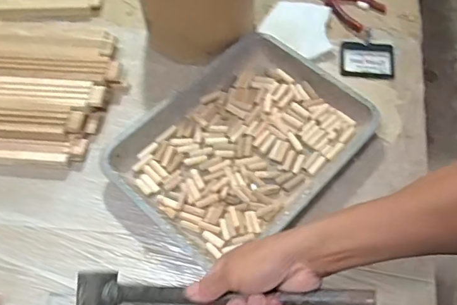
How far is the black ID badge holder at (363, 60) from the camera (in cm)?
88.9
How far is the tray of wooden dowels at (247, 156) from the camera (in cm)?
76.8
